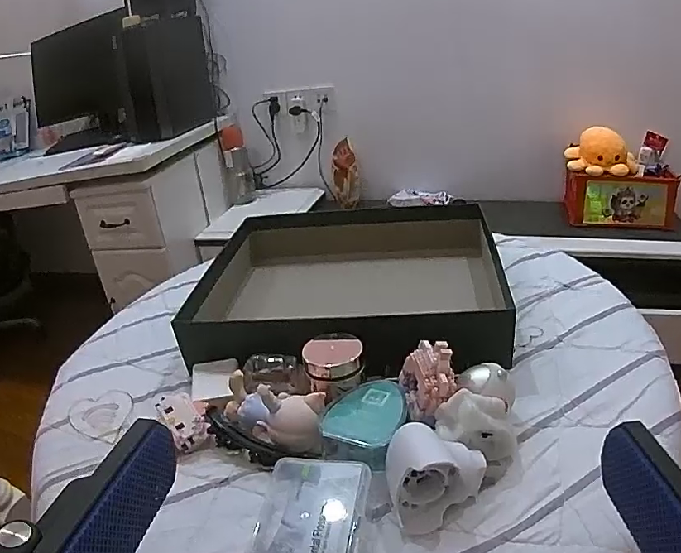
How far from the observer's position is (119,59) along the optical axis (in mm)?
1325

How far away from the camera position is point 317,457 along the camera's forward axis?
334 millimetres

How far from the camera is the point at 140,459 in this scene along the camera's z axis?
0.096m

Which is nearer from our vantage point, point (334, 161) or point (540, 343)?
point (540, 343)

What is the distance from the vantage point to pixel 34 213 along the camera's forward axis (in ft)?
7.088

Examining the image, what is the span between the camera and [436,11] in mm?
1365

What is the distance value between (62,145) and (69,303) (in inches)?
30.69

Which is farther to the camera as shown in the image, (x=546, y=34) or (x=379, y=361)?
(x=546, y=34)

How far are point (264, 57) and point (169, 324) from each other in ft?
4.293

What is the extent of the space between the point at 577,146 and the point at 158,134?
4.185 ft

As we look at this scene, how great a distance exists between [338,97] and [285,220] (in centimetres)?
109.3

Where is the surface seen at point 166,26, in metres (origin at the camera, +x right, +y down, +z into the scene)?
(-0.531, -0.738, 1.333)

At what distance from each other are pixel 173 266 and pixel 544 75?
1227mm

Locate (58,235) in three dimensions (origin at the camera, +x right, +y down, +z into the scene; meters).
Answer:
(-1.360, -0.197, 2.183)

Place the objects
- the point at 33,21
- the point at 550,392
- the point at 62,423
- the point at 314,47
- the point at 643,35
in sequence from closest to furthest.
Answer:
the point at 550,392 < the point at 62,423 < the point at 643,35 < the point at 314,47 < the point at 33,21

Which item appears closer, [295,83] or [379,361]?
[379,361]

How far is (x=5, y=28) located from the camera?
1765 millimetres

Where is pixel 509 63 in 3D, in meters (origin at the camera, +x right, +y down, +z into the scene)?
(0.496, -0.645, 1.382)

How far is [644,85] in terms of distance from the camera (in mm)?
1282

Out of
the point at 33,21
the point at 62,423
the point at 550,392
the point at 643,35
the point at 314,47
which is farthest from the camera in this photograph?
the point at 33,21

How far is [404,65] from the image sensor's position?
1.471 meters

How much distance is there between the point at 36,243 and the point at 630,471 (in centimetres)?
270.4

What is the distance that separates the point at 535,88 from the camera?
1.391m
